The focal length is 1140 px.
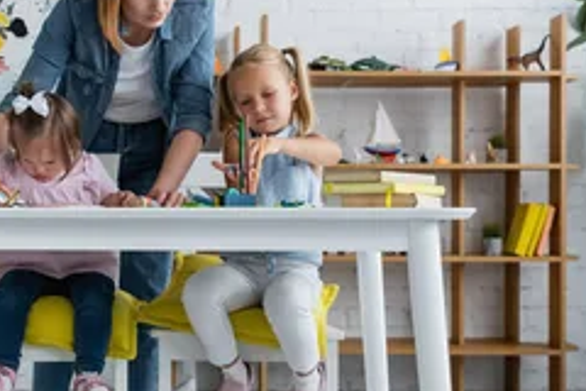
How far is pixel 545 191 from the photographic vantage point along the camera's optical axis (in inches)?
169

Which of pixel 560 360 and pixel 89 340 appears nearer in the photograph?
pixel 89 340

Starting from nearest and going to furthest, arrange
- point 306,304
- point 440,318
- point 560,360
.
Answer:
point 440,318 < point 306,304 < point 560,360

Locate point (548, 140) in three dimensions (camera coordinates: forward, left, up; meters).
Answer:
(4.25, -0.90, 0.20)

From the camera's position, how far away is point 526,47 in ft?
14.0

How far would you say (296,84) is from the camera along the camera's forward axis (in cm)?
238

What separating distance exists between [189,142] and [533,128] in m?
2.18

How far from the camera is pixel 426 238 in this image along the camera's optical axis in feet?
5.73

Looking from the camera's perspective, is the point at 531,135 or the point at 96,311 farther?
the point at 531,135

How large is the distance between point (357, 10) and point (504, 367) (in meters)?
1.39

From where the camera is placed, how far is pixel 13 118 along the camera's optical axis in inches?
90.5

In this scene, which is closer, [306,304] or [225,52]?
[306,304]

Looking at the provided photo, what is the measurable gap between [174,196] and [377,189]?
40 cm

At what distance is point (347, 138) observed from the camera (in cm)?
419

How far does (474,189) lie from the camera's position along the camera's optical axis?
4285 mm

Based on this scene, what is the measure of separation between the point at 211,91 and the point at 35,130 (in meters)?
0.41

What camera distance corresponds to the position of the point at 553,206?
13.3ft

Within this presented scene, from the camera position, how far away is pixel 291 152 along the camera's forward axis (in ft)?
7.38

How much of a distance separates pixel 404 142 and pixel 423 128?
0.09 m

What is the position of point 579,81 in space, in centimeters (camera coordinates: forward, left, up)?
(430, -103, 41)

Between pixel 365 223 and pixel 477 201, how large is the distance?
257 centimetres

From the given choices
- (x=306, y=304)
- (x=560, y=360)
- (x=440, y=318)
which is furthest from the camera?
(x=560, y=360)

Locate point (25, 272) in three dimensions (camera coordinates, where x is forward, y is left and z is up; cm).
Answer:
(229, 55, -16)
